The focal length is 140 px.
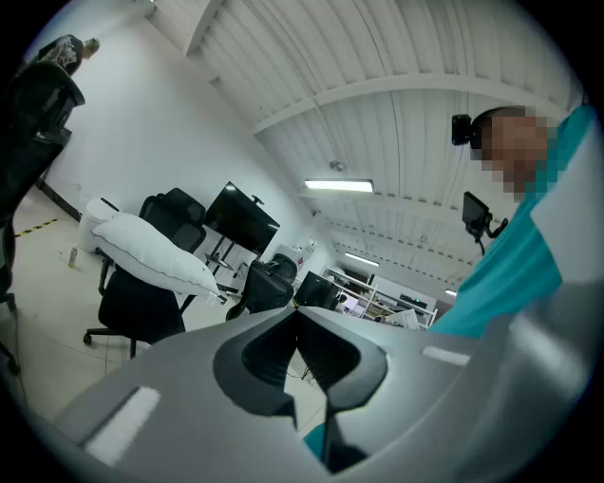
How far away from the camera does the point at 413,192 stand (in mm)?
1728

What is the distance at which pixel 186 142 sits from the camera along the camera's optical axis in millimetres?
1421

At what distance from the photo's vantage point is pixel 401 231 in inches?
104.35

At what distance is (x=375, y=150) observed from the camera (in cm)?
153.9

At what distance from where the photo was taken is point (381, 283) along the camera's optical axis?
561.4 cm

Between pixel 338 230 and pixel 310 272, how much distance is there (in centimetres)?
237.9

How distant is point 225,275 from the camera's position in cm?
237.1

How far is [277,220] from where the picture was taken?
3009mm

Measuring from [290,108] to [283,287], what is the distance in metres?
2.091

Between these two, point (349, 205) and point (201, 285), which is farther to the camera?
point (349, 205)

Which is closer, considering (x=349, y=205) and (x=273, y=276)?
(x=273, y=276)

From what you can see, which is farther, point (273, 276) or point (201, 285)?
point (273, 276)

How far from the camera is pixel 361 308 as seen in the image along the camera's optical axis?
3.572 metres

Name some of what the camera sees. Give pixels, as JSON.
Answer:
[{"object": "cushion", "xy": [151, 250]}]

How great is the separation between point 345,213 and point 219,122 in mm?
3042

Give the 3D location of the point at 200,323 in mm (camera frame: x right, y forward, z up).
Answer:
(-1405, 1595, -1142)

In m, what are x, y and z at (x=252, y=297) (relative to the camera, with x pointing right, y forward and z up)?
(-0.417, 1.123, -0.471)

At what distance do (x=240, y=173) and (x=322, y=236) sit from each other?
2896 millimetres
